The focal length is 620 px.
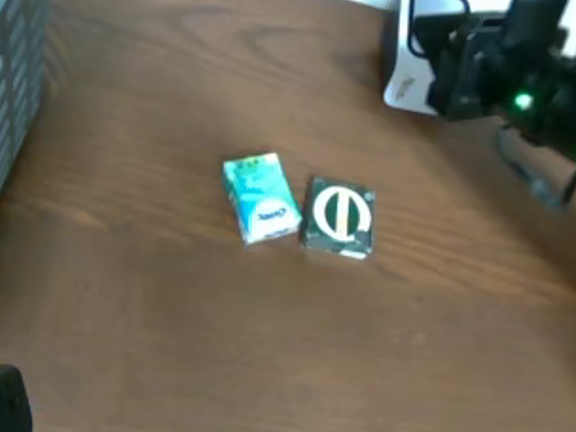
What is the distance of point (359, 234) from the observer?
573 millimetres

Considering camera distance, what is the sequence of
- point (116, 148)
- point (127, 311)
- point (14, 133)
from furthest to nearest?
point (116, 148) > point (127, 311) > point (14, 133)

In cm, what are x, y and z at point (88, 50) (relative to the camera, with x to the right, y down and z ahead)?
(-19.8, -16.5, 61.4)

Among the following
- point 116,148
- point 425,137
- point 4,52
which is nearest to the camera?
point 4,52

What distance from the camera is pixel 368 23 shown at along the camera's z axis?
725mm

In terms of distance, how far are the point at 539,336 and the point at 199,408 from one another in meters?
0.332

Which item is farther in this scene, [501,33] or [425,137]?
[425,137]

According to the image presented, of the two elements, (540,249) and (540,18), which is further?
(540,249)

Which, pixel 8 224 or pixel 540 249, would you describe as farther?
pixel 540 249

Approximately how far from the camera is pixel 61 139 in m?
0.566

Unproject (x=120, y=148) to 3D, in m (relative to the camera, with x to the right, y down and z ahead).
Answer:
(-0.154, -0.063, 0.576)

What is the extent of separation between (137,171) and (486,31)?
1.089 feet

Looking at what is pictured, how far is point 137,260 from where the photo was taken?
0.535 metres

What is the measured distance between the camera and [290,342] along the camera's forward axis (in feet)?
1.759

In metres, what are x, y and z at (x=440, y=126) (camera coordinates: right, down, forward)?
(0.173, -0.102, 0.683)

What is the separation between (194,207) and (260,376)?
162 millimetres

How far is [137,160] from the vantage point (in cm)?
57.6

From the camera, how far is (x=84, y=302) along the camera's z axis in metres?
0.510

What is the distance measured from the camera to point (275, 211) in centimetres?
55.4

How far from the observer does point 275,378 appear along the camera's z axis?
52.1cm

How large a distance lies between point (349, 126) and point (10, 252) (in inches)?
13.64

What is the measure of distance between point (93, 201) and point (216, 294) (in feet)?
0.445

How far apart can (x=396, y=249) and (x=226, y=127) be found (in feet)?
0.678
